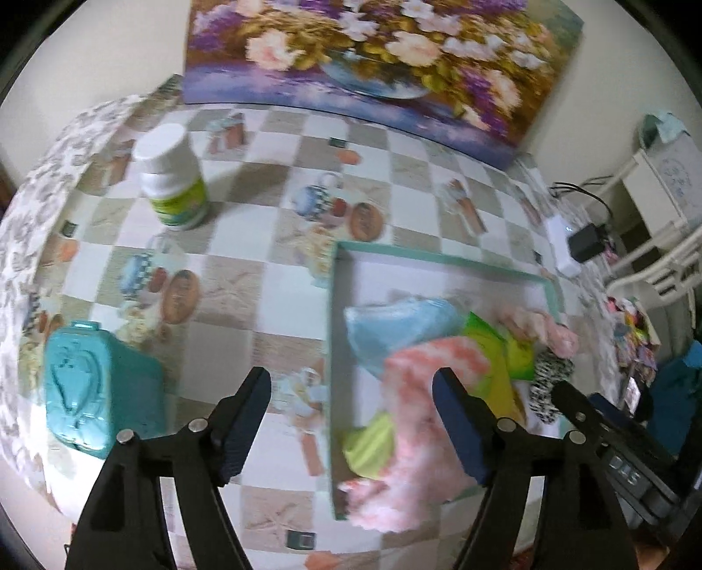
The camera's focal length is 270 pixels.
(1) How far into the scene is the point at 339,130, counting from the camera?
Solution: About 329mm
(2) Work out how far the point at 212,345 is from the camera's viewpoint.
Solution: About 205mm
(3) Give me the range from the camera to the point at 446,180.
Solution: About 338mm
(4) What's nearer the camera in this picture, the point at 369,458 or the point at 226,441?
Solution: The point at 226,441
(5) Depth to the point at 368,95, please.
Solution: About 320mm
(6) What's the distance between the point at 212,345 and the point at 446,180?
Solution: About 356mm
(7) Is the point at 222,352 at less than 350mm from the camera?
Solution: Yes
